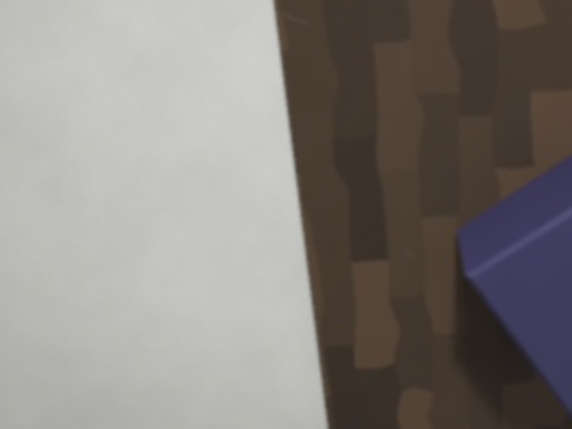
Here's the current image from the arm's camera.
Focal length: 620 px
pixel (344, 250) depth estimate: 7.0 in
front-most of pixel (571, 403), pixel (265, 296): pixel (571, 403)
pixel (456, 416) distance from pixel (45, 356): 5.1 in
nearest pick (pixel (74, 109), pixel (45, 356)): pixel (74, 109)
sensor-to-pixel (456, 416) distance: 7.5 in
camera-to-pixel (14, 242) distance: 7.8 in
